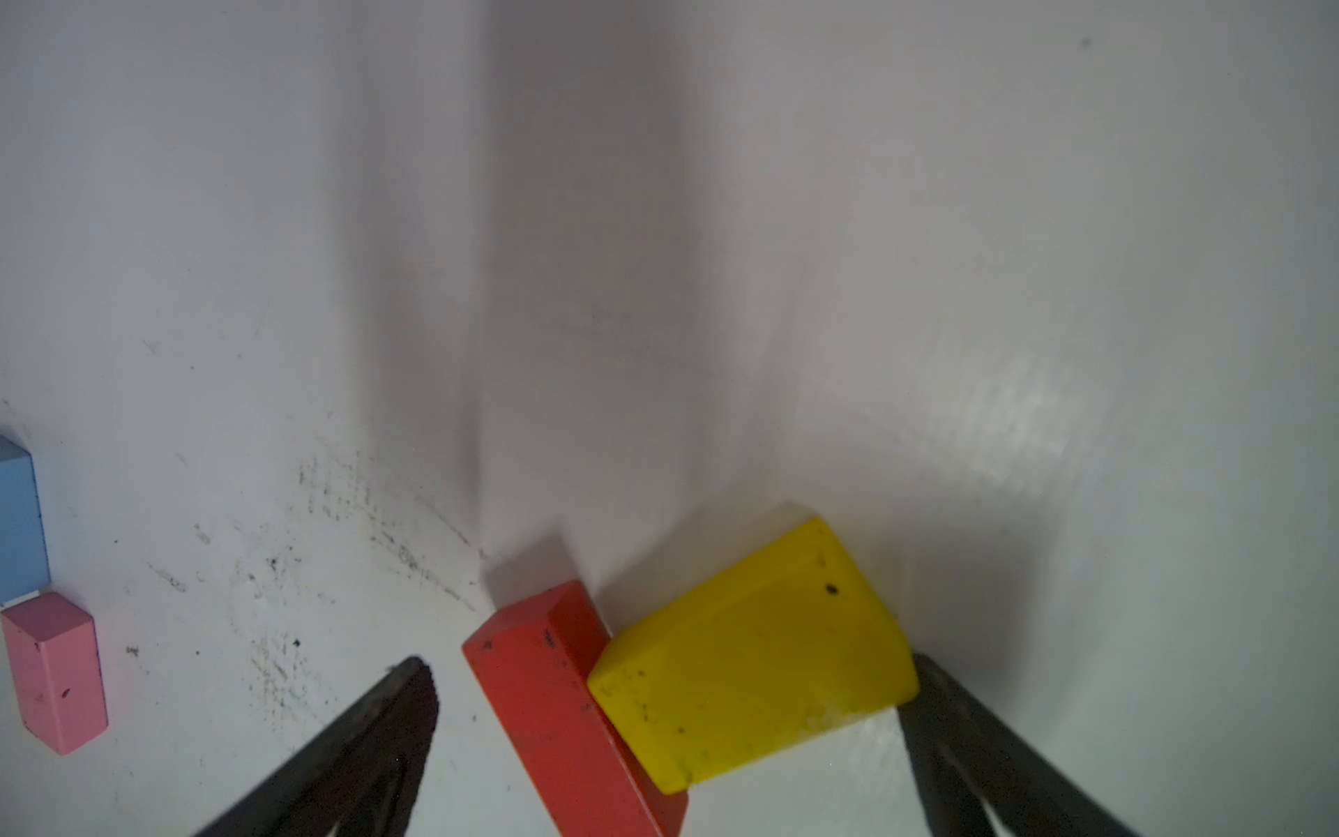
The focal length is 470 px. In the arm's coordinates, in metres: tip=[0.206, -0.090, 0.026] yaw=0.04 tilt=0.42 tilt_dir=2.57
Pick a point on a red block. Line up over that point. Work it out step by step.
Red block: pixel (558, 711)
Spot straight below the gripper: (670, 677)
Offset right in the picture ~ -0.028 m
Offset up in the picture ~ -0.016 m
Picture right, in the arm's axes = (cos(yaw), sin(yaw)) = (cos(0.04), sin(0.04)) = (0.999, 0.040)
Picture up, in the arm's axes = (-sin(yaw), cos(yaw)) = (-0.040, 0.999)
Move = offset right * picture right + offset up * picture up = -0.028 * (0.999, 0.040) + (-0.016) * (-0.040, 0.999) = (-0.027, -0.017) m
Target = tip + move = (0.206, -0.090) + (-0.027, -0.017) = (0.179, -0.107) m
Distance to move = sqrt((-0.027)**2 + (-0.017)**2) = 0.032 m
Lined up before the move (within 0.02 m)? 0.032 >= 0.02, so no
